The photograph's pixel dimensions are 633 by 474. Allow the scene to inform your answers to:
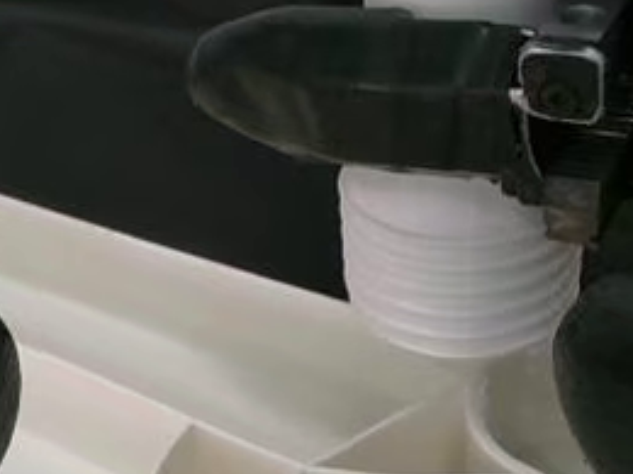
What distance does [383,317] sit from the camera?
194 millimetres

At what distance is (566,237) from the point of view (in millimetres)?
157

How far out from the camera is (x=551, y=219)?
0.156 metres

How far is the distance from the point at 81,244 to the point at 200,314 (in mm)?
47

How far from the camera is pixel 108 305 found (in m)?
0.294

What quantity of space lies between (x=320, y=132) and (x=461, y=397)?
0.088 meters

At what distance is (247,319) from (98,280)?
0.186ft

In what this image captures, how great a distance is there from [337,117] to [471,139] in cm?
2.2

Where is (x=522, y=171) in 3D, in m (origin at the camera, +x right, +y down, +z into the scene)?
(0.030, -0.010, 0.152)

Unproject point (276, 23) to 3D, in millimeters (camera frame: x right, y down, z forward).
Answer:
(-7, -36, 166)

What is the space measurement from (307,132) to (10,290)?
0.579ft

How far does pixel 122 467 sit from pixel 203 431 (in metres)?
0.026

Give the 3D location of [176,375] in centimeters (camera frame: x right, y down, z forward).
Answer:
(-3.9, 3.8, 27.1)

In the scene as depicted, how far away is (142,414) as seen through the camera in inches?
9.35

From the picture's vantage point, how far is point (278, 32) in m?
0.165

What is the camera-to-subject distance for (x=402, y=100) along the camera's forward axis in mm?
153

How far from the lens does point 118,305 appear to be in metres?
0.292

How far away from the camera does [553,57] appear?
14.2cm
